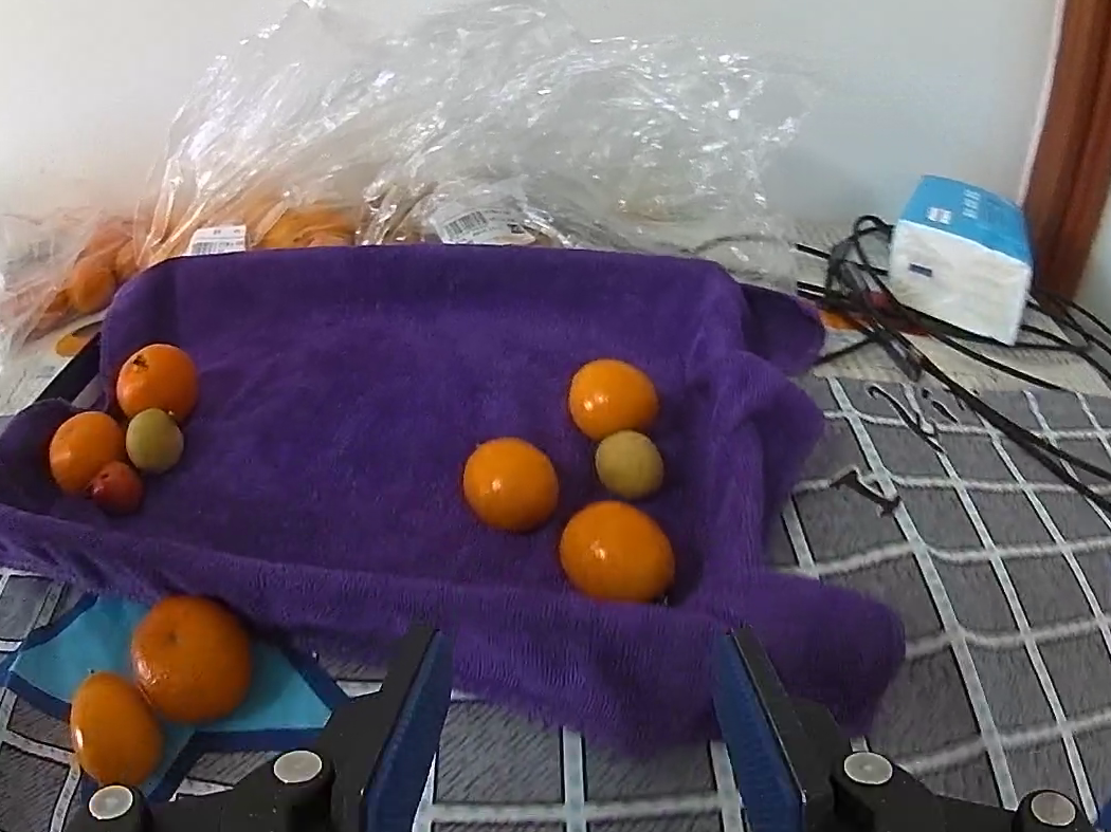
Jaw opening for the yellow-green fruit @ (x=629, y=463) (centimetres)? A rough figure will do. ~2 cm.
Could you tell me how far apart the small red fruit @ (x=117, y=484) and the yellow-green fruit @ (x=629, y=463) really are (centimetres)? A rough figure will do. ~21 cm.
Which object, the purple towel @ (x=380, y=392) or the small red fruit @ (x=117, y=484), has more distance to the camera? The purple towel.
